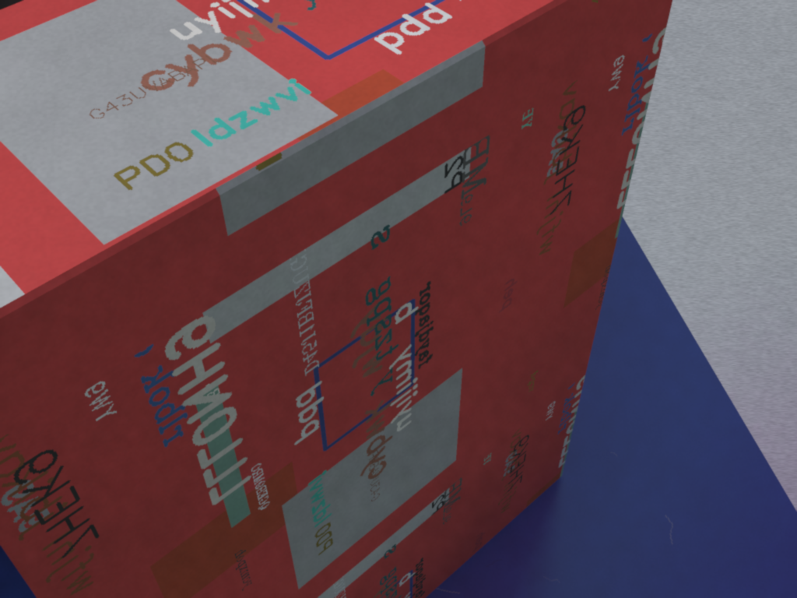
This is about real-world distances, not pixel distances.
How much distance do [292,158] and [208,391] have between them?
0.043m

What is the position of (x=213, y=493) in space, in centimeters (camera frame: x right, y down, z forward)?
(-3.4, 3.6, 17.5)

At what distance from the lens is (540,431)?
0.933 feet

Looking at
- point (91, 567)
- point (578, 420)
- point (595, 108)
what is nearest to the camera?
point (91, 567)

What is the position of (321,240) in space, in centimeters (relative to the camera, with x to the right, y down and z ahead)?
(-1.2, -0.9, 15.4)

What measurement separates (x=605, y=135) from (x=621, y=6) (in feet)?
0.106

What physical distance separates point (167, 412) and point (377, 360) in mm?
50

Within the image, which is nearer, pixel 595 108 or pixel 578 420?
pixel 595 108

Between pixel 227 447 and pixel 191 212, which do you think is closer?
pixel 191 212

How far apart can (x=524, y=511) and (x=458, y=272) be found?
0.495ft

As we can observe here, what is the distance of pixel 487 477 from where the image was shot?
27.5cm

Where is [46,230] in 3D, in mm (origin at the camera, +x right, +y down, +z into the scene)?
(-47, -9, 126)

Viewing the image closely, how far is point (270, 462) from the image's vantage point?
0.600 ft

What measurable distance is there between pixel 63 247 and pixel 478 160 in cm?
7.9

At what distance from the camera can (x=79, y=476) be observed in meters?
0.145

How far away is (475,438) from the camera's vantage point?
0.824ft

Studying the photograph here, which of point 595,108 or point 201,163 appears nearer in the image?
point 201,163

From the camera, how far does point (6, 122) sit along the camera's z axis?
0.141 meters

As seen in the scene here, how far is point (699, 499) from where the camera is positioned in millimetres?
321

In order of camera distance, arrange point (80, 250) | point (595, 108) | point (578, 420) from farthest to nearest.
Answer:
point (578, 420) → point (595, 108) → point (80, 250)

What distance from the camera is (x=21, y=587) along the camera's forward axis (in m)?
0.302

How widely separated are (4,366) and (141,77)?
0.171ft

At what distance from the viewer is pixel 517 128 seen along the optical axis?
177 mm
